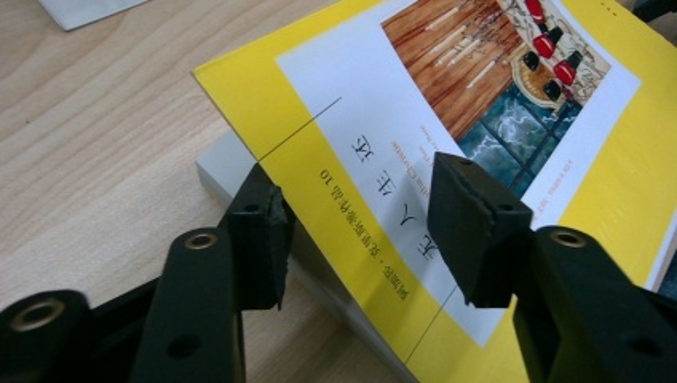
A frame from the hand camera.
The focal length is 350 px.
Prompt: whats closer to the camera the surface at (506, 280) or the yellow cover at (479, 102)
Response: The surface at (506, 280).

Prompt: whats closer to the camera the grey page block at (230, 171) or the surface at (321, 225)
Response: The surface at (321, 225).

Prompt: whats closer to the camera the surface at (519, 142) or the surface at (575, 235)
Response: The surface at (575, 235).

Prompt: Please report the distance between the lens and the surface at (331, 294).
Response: 10.8 centimetres.

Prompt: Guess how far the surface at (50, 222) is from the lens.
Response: 11.6 centimetres.

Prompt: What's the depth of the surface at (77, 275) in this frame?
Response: 11.1 centimetres.

